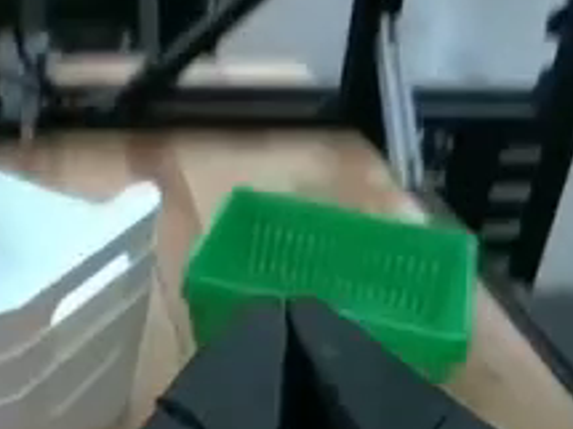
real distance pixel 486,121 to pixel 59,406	23.5 in
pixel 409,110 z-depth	30.6 in
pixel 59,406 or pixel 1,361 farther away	pixel 59,406
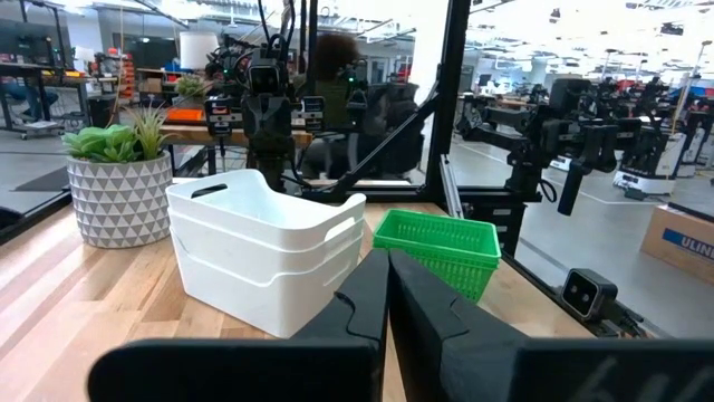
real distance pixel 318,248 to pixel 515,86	193.9 in
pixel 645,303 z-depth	84.7 in
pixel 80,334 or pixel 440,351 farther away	pixel 80,334
